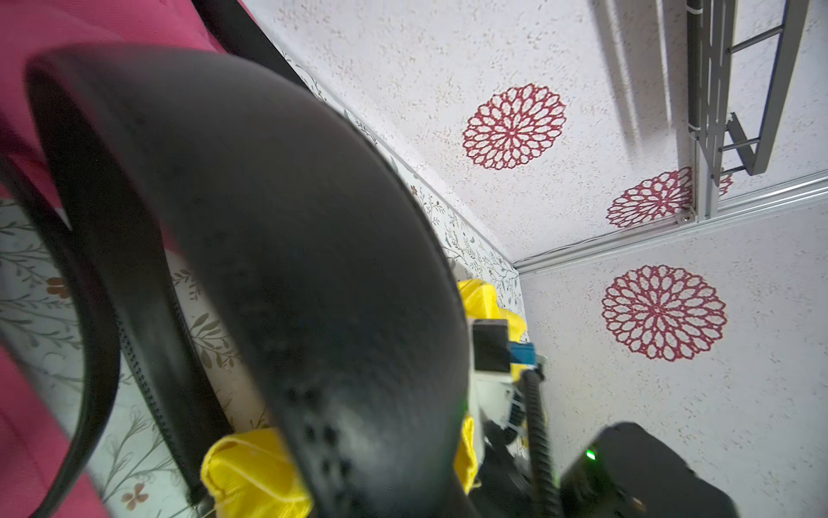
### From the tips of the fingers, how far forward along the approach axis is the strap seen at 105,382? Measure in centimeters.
5.9 centimeters

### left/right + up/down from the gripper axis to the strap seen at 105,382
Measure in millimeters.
171 millimeters to the left / 52 millimeters down

